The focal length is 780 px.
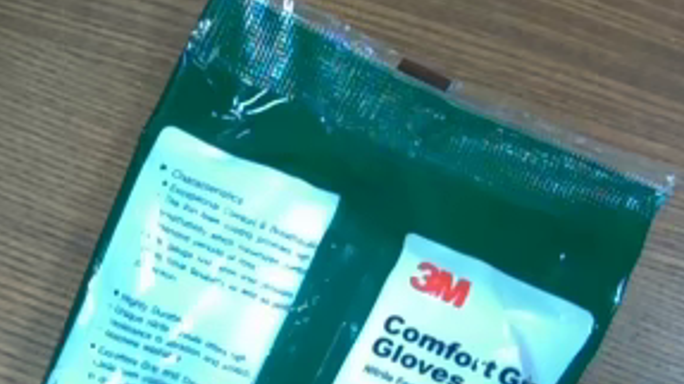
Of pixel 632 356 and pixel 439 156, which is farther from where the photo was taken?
pixel 632 356

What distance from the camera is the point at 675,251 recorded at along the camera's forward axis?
0.808ft

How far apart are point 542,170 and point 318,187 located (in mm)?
64

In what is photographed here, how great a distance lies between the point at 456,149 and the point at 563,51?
46 mm

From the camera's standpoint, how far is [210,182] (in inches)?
8.01

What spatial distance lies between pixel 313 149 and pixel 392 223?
0.029 m

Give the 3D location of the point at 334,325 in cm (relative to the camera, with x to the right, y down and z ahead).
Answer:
(-0.3, 3.6, 21.1)

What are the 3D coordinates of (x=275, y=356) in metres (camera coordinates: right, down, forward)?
(-0.018, 0.044, 0.208)

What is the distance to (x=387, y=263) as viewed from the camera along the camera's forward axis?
0.214 metres

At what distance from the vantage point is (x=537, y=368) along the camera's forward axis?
0.733ft

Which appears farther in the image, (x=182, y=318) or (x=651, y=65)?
(x=651, y=65)

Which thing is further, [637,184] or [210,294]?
[637,184]

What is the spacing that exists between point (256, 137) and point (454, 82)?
0.061 meters

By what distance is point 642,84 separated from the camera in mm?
241

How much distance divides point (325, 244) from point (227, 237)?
26 millimetres

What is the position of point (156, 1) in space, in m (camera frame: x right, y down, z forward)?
(-0.052, -0.053, 0.208)

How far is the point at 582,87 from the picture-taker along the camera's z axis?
0.777 feet

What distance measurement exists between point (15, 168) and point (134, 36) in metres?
0.049

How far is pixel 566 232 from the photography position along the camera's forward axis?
8.94 inches

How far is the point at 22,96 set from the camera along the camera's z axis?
0.662 feet

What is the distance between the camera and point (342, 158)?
212 mm
